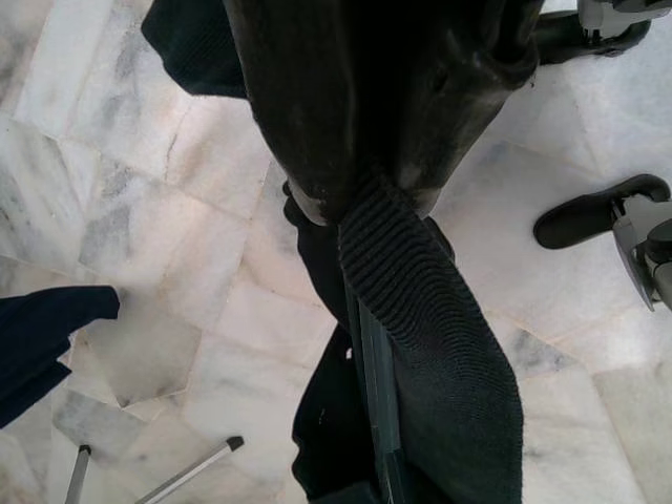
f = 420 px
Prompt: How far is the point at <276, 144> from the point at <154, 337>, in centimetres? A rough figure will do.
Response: Looks like 100 centimetres.

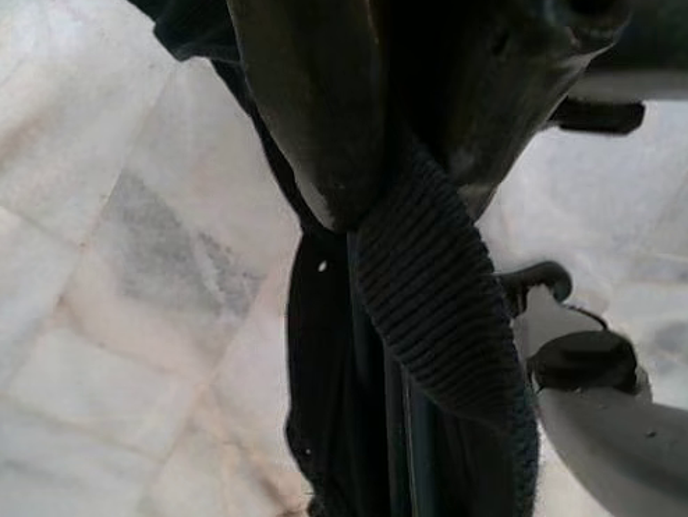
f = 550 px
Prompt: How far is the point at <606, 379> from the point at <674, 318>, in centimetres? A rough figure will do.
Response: Looks like 50 centimetres.

